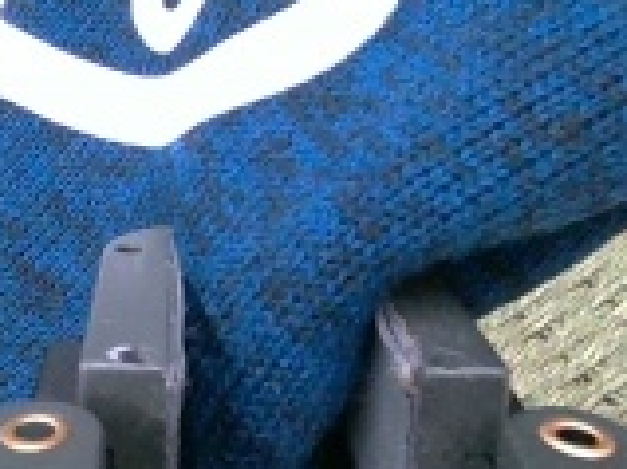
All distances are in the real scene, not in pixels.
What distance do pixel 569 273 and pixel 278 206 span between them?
23.5cm

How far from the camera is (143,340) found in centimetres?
7.1

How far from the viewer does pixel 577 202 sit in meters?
0.082

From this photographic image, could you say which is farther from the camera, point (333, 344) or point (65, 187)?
point (65, 187)

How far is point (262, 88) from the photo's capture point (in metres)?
0.089

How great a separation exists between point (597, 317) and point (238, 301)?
0.228m

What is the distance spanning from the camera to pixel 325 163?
8.3 cm

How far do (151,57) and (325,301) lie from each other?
0.140 feet

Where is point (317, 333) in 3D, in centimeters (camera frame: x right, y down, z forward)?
(0.0, 0.9, 8.3)

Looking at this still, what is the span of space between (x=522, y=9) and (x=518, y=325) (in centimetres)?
22.6

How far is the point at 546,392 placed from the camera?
0.279m

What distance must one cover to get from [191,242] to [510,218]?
3.2 centimetres

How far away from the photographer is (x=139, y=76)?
0.105 metres

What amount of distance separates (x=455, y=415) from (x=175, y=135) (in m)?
0.043

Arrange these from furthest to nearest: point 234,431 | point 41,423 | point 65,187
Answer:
point 65,187 > point 234,431 > point 41,423

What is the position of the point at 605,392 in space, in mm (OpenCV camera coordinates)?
(86, 47, 276)

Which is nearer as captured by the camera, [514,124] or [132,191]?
[514,124]

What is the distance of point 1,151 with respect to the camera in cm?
12.4

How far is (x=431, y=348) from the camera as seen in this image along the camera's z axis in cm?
7.7

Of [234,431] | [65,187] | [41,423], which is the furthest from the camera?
[65,187]

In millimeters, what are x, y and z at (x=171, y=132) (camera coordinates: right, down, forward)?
(-16, -12, 96)

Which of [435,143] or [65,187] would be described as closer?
[435,143]

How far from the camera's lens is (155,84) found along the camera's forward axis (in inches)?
4.00
